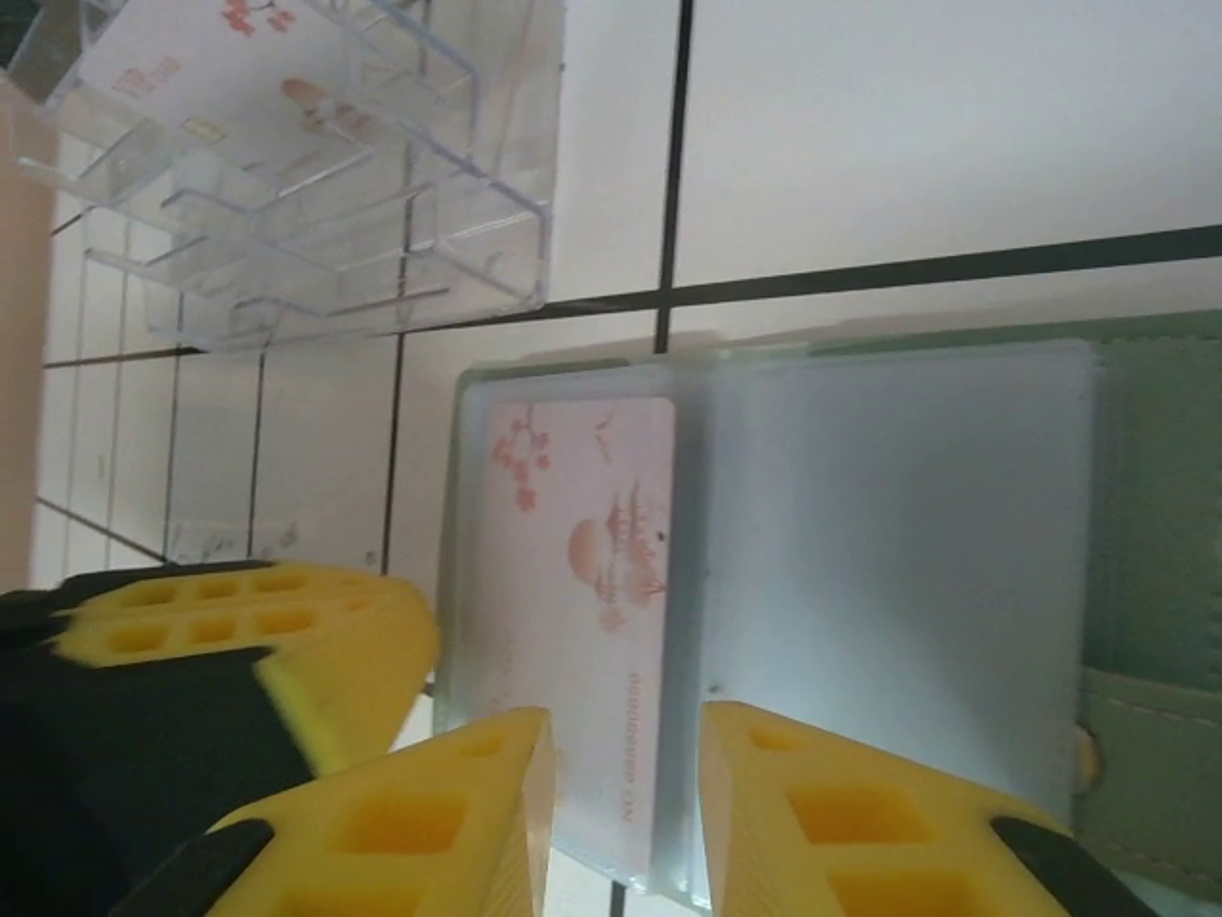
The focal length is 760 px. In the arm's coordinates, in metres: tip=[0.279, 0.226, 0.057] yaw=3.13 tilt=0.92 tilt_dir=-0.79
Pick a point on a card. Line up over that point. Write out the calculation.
Card: at (583, 574)
Where the gripper would land: (802, 696)
Error right in the picture ≈ -0.047 m
Error up in the picture ≈ 0.020 m
Picture right, in the arm's axes = (cos(yaw), sin(yaw)) = (cos(3.13), sin(3.13)) = (-1.000, 0.012)
Picture up, in the arm's axes = (-sin(yaw), cos(yaw)) = (-0.012, -1.000)
Move = error right × picture right + error up × picture up = -0.047 × (-1.000, 0.012) + 0.020 × (-0.012, -1.000) = (0.047, -0.021) m
Target = tip + move = (0.279, 0.226) + (0.047, -0.021) = (0.326, 0.205) m
Length of the move = √(0.047² + (-0.021)²) = 0.051 m
Lined up before the move (within 0.02 m)? 0.051 ≥ 0.02, so no
